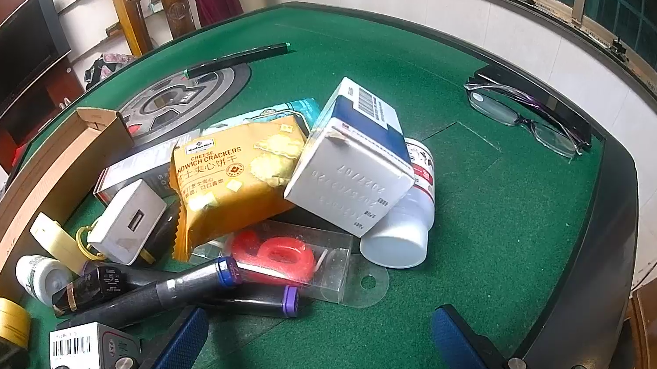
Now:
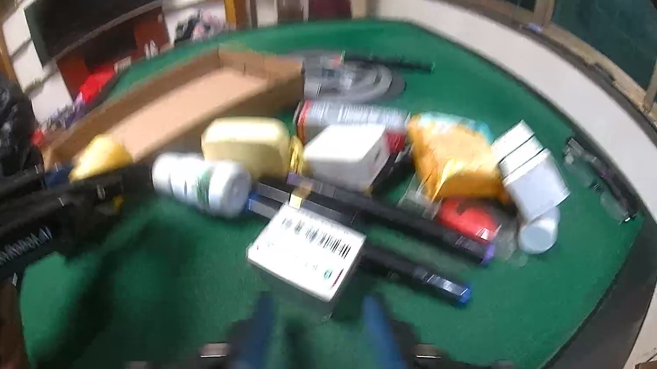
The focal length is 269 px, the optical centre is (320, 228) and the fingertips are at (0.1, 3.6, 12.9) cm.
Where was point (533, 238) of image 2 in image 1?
[385, 255]
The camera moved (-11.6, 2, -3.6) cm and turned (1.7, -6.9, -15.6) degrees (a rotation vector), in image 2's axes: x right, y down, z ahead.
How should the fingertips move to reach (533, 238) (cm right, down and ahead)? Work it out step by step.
In image 1: (385, 255)
Lens distortion: too large to triangulate
Depth ≈ 14.6 cm
Right of the camera ≈ 15.0 cm
Down from the camera ≈ 0.7 cm
From the fingertips = (right, down, depth) − fingertips = (15.0, 0.7, 14.6) − (0.1, 3.6, 12.9) = (14.9, -2.9, 1.7) cm
Between the fingers? no
